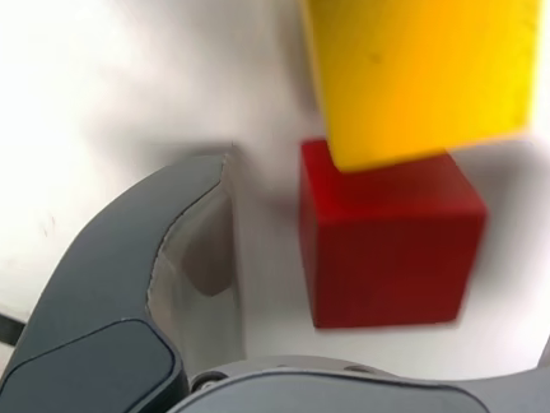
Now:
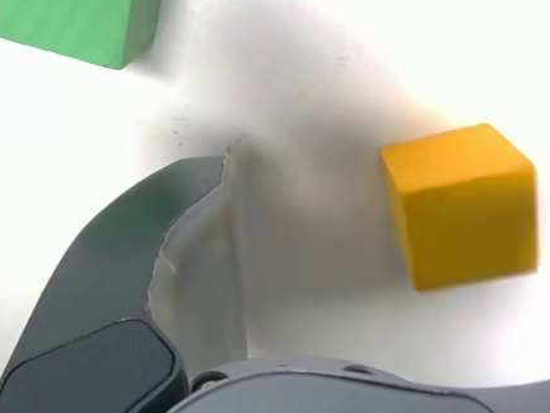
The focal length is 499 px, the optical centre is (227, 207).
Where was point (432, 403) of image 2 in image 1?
on the gripper
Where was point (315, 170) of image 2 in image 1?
out of view
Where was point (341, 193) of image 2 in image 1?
[232, 32]
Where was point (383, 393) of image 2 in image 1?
on the gripper
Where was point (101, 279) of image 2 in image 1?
on the gripper
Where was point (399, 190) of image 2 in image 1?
out of view
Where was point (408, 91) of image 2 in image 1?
out of view
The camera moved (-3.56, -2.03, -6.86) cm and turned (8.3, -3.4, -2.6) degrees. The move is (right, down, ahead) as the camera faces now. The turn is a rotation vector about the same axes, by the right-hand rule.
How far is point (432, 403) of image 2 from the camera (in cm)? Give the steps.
Same point in image 1: it moves with the camera, so can't triangulate
Depth by eye ≈ 5.6 cm
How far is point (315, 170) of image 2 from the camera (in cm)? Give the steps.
Same point in image 1: out of view, so can't triangulate
Depth by eye ≈ 19.9 cm
